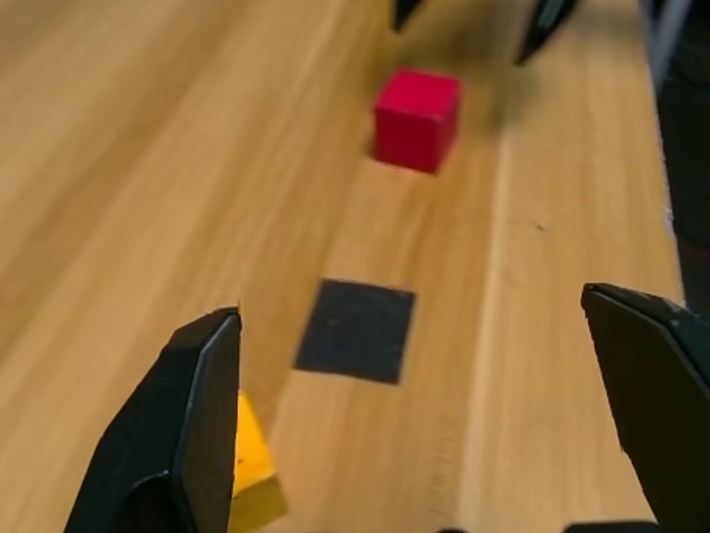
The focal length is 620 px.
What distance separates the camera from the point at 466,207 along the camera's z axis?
344 mm

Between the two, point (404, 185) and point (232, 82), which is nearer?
point (404, 185)

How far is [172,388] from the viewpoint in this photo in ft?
0.29

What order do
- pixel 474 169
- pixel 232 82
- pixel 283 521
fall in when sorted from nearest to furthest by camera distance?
pixel 283 521 → pixel 474 169 → pixel 232 82

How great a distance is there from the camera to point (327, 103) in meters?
0.42

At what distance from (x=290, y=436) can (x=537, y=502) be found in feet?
0.33

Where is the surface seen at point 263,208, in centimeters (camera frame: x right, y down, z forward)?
(-5.2, -3.2, 35.0)

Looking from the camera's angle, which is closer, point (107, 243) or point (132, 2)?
point (107, 243)

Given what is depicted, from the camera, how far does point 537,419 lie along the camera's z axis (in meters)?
0.25

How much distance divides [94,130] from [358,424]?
0.913 ft

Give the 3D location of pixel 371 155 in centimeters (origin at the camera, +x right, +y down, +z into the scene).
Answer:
(1.0, -6.7, 37.9)

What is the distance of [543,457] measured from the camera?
0.24 metres

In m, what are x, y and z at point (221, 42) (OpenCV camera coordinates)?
(-0.103, -0.171, 0.478)

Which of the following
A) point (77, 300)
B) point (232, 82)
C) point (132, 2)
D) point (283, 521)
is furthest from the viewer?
point (132, 2)

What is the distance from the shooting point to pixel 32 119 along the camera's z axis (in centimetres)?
41.5

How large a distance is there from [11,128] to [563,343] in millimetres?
371

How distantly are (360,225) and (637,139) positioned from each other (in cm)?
18.1

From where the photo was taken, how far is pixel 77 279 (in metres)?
0.32

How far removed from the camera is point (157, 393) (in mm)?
87

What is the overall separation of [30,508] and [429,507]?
154 millimetres

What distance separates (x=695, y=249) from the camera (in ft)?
4.34

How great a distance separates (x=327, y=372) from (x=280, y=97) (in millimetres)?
227
